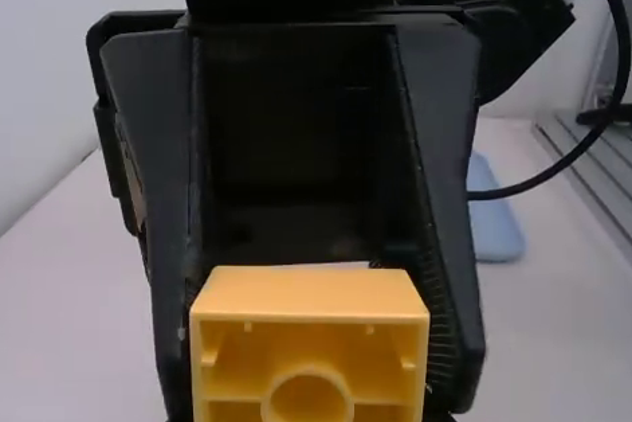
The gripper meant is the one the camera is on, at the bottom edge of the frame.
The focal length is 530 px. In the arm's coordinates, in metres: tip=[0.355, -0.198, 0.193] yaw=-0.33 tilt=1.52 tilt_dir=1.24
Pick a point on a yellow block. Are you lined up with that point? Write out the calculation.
Yellow block: at (310, 417)
Going straight down, the gripper lands at: (306, 417)
Offset right in the image ≈ 0.001 m
Offset up in the image ≈ -0.012 m
Image right, in the arm's axes = (cos(yaw), sin(yaw)) = (cos(-0.33), sin(-0.33)) = (0.946, -0.324)
Image up, in the arm's axes = (-sin(yaw), cos(yaw)) = (0.324, 0.946)
Move = offset right * image right + offset up * image up = 0.001 * (0.946, -0.324) + (-0.012) * (0.324, 0.946) = (-0.003, -0.012) m
Goal = tip + move = (0.355, -0.198) + (-0.003, -0.012) = (0.352, -0.210) m
Length of the move = sqrt((-0.003)^2 + (-0.012)^2) = 0.012 m
Lined up (within 0.02 m)? 0.012 < 0.02, so yes
